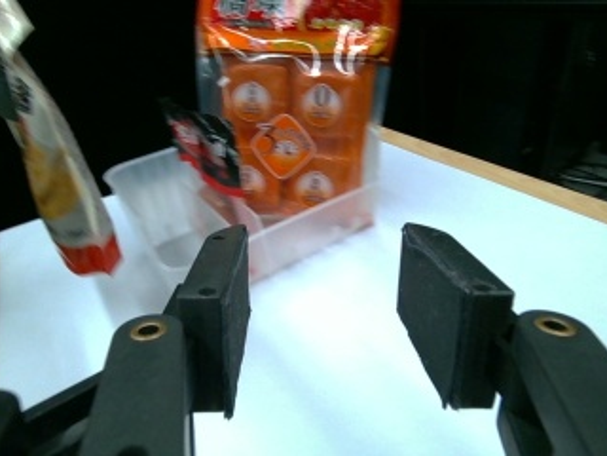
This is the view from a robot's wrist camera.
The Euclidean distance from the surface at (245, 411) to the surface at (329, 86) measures 28.0 cm.
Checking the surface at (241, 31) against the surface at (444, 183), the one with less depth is the surface at (241, 31).
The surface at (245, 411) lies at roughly 25.9 cm from the camera.
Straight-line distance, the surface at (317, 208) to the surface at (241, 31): 18.2 cm.
